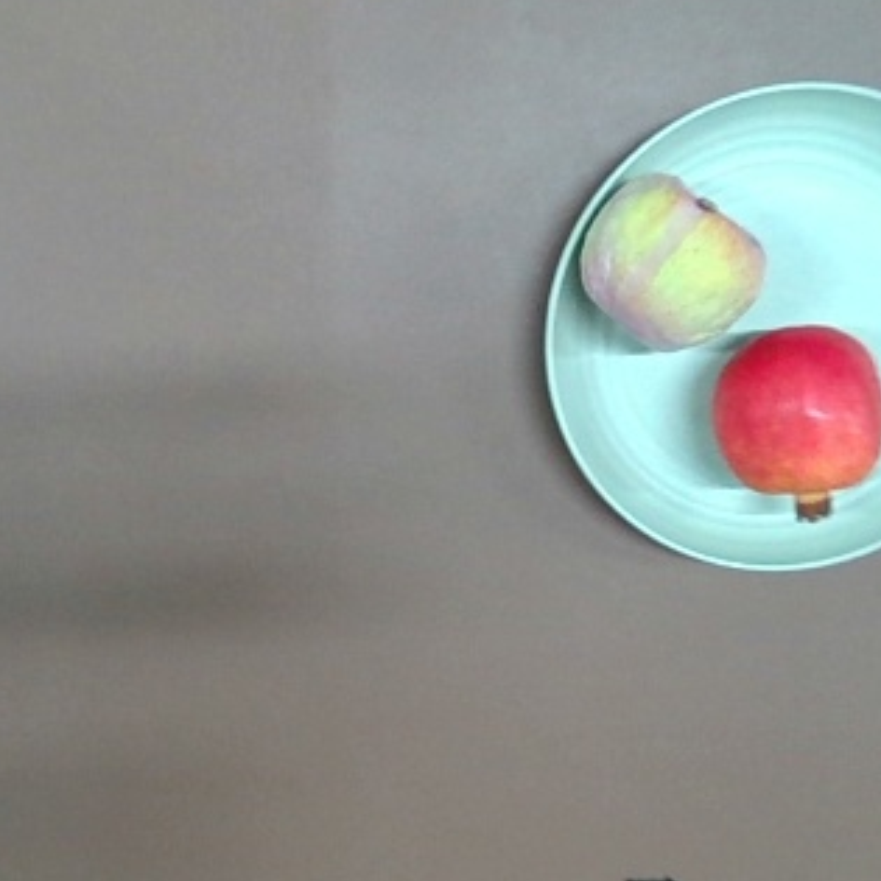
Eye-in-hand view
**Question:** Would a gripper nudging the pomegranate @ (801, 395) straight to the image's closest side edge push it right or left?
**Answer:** Right.

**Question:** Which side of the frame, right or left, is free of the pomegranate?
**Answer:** Left.

